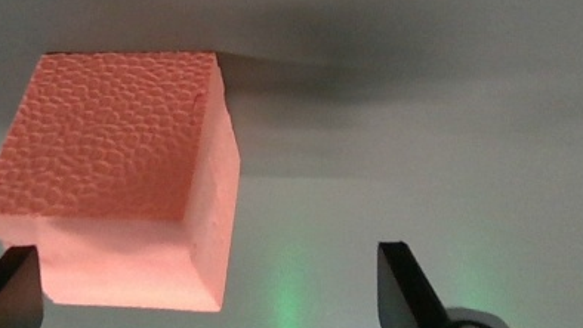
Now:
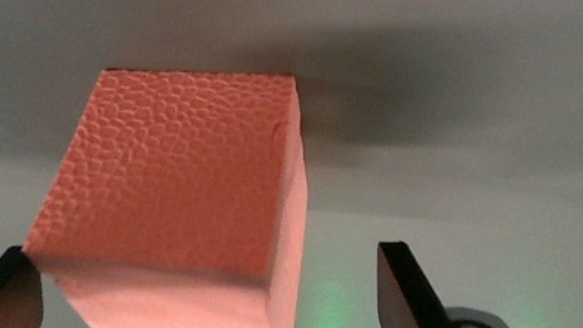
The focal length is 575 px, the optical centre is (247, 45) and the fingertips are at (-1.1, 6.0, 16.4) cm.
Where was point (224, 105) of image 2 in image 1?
[151, 80]
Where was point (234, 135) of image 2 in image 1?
[160, 105]
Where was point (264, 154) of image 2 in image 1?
[185, 121]
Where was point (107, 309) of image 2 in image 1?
[53, 267]
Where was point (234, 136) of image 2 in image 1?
[160, 107]
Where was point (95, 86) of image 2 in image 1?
[35, 69]
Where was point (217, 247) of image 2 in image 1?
[142, 202]
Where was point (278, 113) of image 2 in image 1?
[199, 84]
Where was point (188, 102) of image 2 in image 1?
[120, 79]
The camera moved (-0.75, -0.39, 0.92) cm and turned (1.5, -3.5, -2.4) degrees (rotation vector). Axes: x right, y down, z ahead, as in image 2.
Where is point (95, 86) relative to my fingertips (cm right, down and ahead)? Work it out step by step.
Same point in image 1: (35, 69)
Lens distortion: small, but there's too little parallax to triangulate reliably
Depth ≈ 17.0 cm
Right of the camera = (x − centre x) × depth / focal length = (95 − 247) × 17.0 / 575 = -4.5 cm
Down from the camera = (y − centre y) × depth / focal length = (86 − 45) × 17.0 / 575 = 1.2 cm
From the fingertips = (right, down, depth) − fingertips = (-4.5, 1.2, 17.0) − (-1.1, 6.0, 16.4) = (-3.4, -4.8, 0.6) cm
Between the fingers? no
